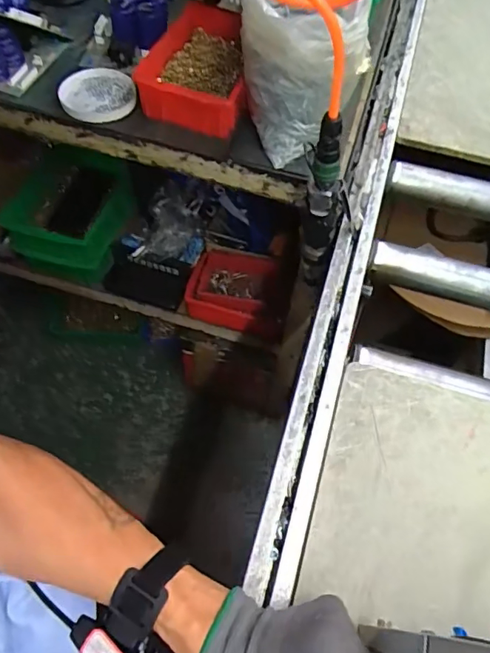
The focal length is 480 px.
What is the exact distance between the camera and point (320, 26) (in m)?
0.505

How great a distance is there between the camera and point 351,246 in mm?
581

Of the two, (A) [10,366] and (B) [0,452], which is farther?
(A) [10,366]

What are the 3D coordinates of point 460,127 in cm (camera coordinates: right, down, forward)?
(30.5, -28.2, 68.4)

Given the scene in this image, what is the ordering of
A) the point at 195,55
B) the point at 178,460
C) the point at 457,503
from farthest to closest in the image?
the point at 178,460
the point at 195,55
the point at 457,503

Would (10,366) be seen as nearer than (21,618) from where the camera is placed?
No

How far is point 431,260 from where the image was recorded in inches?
22.93

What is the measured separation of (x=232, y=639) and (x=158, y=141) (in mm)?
542

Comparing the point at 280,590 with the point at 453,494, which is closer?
the point at 280,590

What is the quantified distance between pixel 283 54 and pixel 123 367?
941 millimetres

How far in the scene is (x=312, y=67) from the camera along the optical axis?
52.1 cm

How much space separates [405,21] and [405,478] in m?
0.768

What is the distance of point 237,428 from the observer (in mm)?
1209

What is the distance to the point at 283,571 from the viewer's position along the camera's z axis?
39.6 centimetres

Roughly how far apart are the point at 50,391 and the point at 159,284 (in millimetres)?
520

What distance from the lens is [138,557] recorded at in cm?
35.8

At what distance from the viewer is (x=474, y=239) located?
2.848 feet

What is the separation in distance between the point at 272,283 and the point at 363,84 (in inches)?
14.92

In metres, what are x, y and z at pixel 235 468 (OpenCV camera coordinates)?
(-0.024, 0.343, 1.168)

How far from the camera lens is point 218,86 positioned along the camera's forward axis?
0.665 meters

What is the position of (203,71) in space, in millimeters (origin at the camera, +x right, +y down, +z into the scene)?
(-57, -354, 670)

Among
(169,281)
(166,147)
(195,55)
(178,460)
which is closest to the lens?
(166,147)

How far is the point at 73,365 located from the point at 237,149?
876 mm
